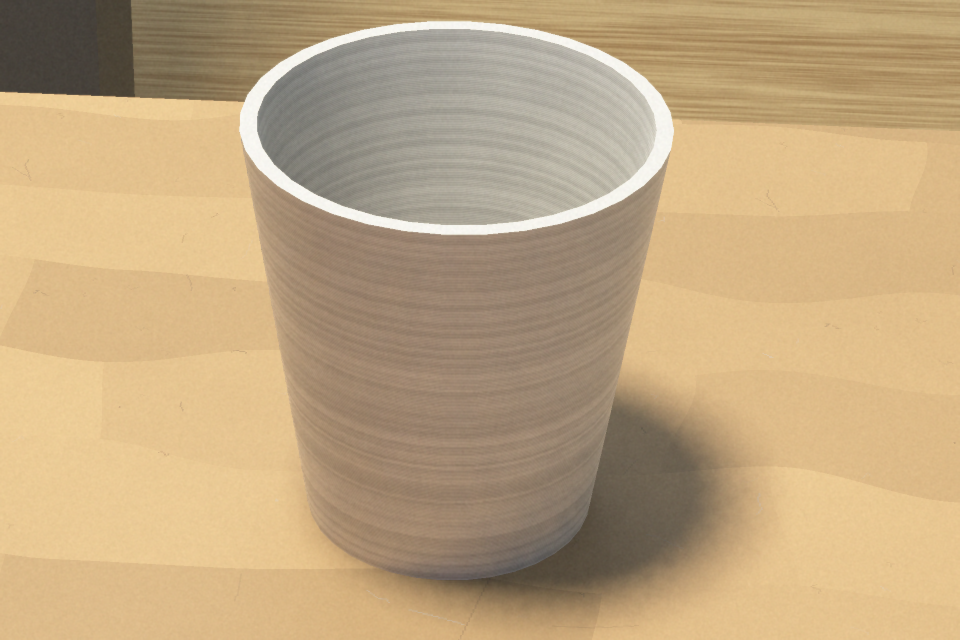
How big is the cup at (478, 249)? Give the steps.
Physical size ≈ 10.2 cm
Opposite edges: (436, 21), (536, 563)
Size in pixels = √((536 − 436)² + (563 − 21)²) = 551 px
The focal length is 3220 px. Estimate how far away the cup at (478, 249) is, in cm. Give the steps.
Distance = focal length × physical size / size in pixels = 3220 × 10.2 / 551 = 59.6 cm
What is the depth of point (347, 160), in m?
0.598
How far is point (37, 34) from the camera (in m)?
1.825
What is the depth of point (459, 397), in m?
0.557
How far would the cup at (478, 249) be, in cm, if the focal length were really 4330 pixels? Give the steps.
Distance = focal length × physical size / size in pixels = 4330 × 10.2 / 551 = 80.2 cm
